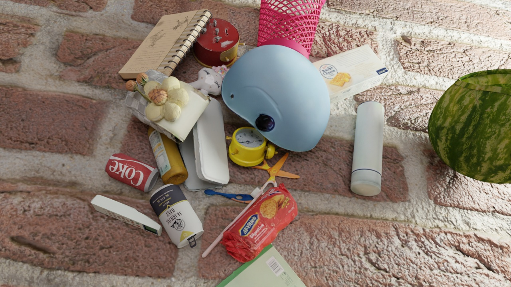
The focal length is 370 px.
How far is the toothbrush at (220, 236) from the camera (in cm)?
74.5
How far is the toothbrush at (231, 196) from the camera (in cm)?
77.9
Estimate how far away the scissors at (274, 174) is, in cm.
81.8
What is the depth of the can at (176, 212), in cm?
71.2
